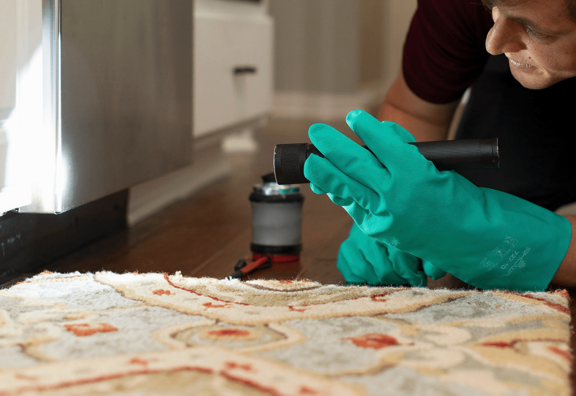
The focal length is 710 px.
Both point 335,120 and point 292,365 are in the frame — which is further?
point 335,120

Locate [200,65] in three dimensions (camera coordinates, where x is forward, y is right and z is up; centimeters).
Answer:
(168, -21, 31)

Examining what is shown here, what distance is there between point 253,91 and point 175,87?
738mm

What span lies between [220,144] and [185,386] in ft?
4.97

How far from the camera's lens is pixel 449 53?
3.42ft

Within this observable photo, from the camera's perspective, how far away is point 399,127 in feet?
2.61

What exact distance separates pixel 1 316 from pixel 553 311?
1.90ft

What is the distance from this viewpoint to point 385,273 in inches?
35.8

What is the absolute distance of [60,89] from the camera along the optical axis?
36.7 inches

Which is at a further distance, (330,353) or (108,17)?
(108,17)

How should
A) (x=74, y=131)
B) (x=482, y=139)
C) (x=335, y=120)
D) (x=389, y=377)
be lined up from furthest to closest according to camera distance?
1. (x=335, y=120)
2. (x=74, y=131)
3. (x=482, y=139)
4. (x=389, y=377)

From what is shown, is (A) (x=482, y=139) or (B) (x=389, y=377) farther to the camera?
(A) (x=482, y=139)

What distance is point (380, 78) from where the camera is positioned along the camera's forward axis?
4827mm

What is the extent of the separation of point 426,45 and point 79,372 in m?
0.71

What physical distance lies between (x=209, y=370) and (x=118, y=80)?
647mm

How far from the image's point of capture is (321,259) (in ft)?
3.75

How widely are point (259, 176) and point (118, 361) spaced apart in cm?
141

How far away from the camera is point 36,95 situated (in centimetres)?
91

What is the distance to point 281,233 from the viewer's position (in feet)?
3.65

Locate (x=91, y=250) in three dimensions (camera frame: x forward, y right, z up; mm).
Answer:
(1192, -327, -88)

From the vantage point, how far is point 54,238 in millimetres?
1130

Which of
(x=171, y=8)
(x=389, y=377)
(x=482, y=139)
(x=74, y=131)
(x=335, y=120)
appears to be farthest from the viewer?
(x=335, y=120)

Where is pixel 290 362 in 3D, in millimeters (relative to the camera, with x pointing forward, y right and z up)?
(607, 2, -140)
